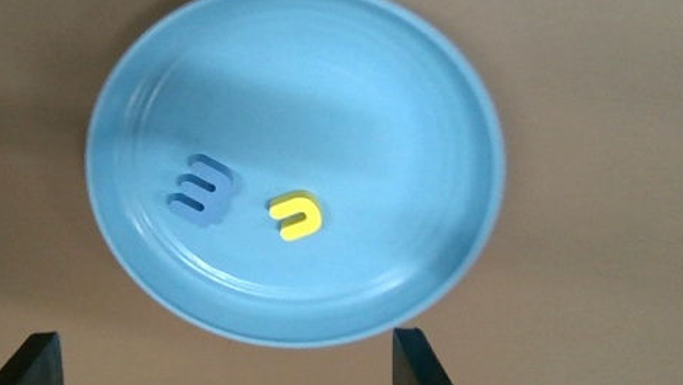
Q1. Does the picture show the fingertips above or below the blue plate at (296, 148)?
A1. The fingertips appear below the blue plate at (296, 148) in the picture.

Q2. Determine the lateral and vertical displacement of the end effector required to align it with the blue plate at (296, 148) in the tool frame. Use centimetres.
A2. Shift 2.7 cm right and 3.9 cm up.

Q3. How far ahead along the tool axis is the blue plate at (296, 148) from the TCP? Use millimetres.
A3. Close to 119 mm.

